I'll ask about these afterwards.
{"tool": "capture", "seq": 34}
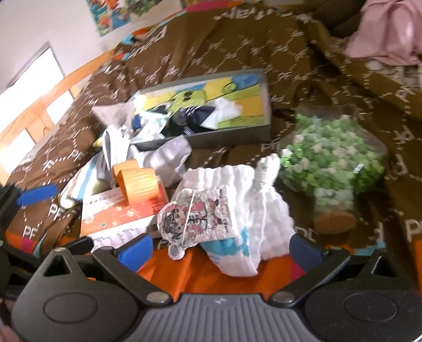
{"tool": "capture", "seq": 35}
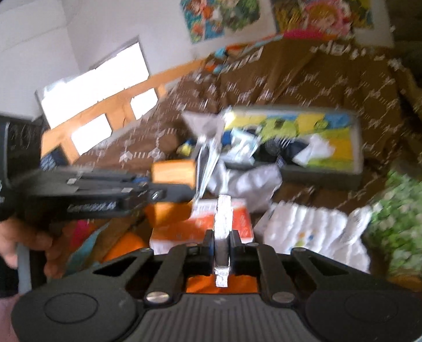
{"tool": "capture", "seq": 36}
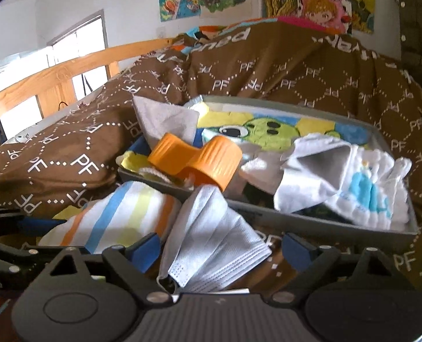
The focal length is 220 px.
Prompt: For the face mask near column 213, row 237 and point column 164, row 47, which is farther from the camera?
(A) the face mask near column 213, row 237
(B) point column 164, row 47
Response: (B) point column 164, row 47

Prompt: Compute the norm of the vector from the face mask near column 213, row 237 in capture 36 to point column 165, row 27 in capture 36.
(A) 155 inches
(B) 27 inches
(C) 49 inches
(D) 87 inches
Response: (C) 49 inches

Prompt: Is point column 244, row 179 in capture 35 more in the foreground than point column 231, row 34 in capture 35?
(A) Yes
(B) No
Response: (A) Yes

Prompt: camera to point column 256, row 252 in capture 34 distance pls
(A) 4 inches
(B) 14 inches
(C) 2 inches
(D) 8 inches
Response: (D) 8 inches

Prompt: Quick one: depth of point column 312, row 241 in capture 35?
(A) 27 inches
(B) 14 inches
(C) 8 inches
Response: (C) 8 inches

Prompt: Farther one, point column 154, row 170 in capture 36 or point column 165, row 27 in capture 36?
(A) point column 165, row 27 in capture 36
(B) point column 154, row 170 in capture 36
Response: (A) point column 165, row 27 in capture 36

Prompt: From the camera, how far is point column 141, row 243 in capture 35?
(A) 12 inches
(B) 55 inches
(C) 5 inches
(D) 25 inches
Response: (A) 12 inches

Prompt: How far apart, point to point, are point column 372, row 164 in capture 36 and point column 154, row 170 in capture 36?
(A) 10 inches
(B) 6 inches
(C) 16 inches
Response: (A) 10 inches

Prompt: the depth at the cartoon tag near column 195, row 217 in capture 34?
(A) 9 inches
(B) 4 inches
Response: (A) 9 inches

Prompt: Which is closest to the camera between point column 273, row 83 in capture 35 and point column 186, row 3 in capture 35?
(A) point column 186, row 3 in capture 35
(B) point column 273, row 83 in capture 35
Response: (B) point column 273, row 83 in capture 35

